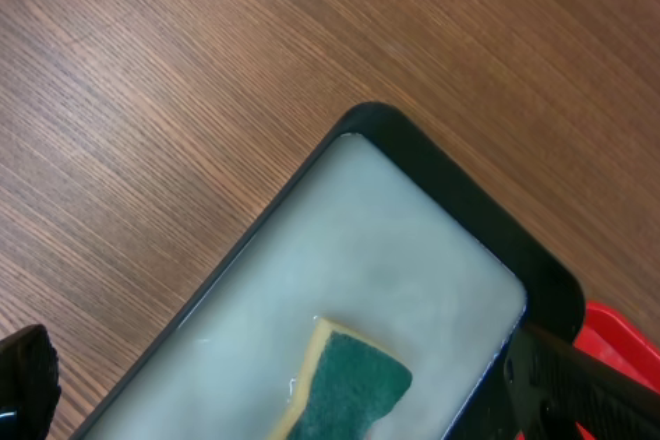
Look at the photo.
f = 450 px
How should I move — left/right, up/down — so the gripper aims at the green sponge?
Right: 3.9 cm / down: 12.5 cm.
Would a 7.3 cm advance of the TCP along its approach vector fall short of the green sponge? (yes/no)
Yes.
